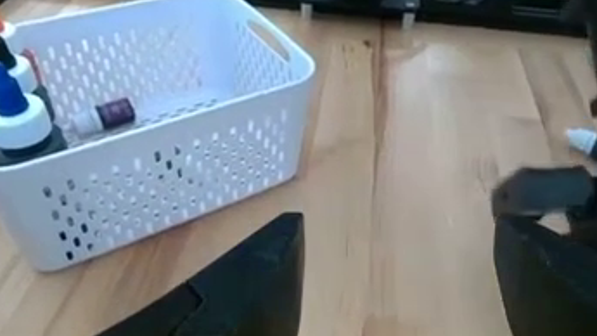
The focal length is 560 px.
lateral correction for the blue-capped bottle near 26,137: left
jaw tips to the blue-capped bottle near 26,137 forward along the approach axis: 15 cm
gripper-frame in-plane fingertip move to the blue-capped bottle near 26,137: left 16 cm / down 3 cm
